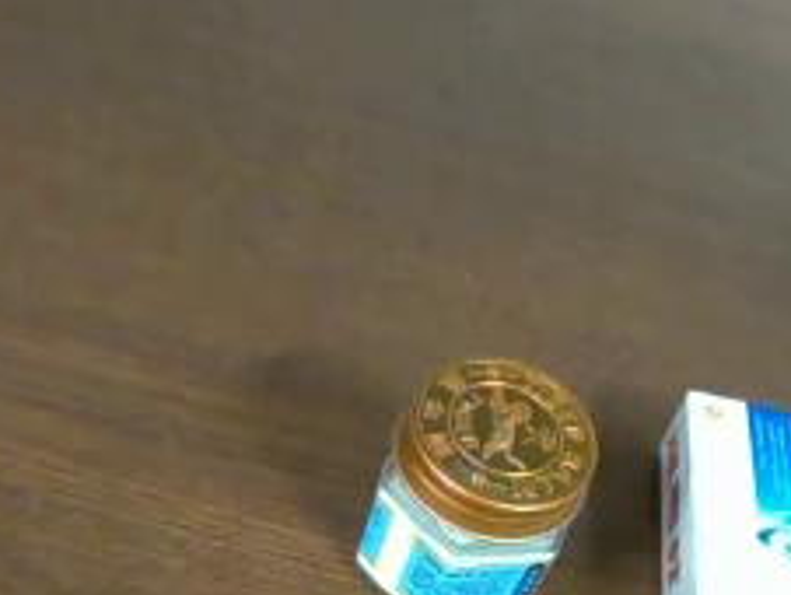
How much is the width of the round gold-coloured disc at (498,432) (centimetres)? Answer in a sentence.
Measured across, the round gold-coloured disc at (498,432) comes to 3.7cm.
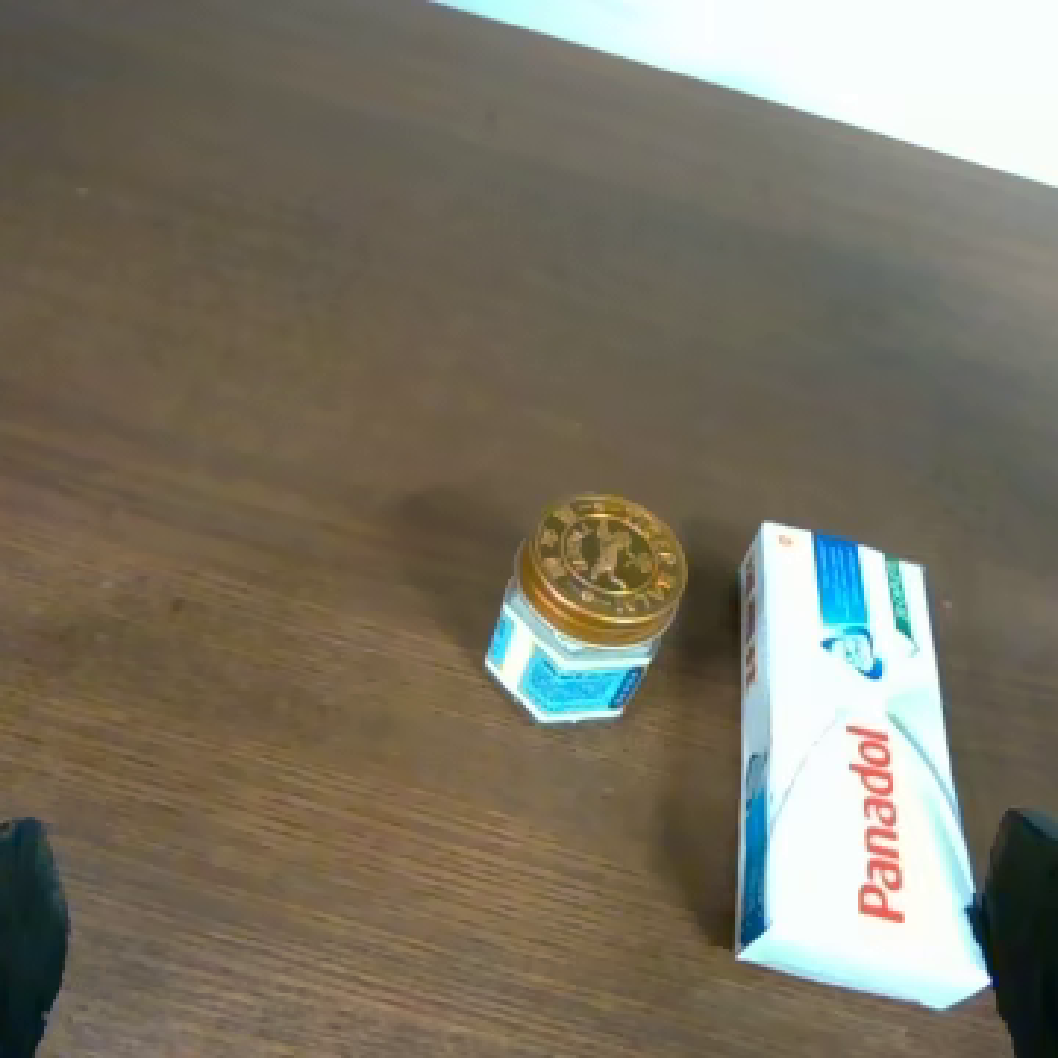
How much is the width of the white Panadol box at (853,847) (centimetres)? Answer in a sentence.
Measured across, the white Panadol box at (853,847) comes to 5.0cm.
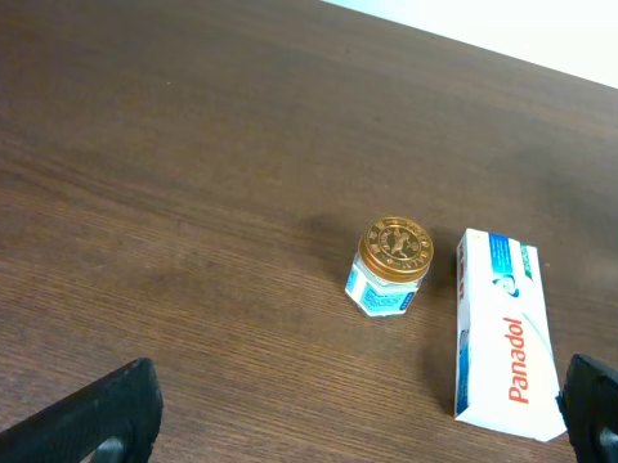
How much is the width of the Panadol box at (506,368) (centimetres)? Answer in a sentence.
Measured across, the Panadol box at (506,368) comes to 5.0cm.
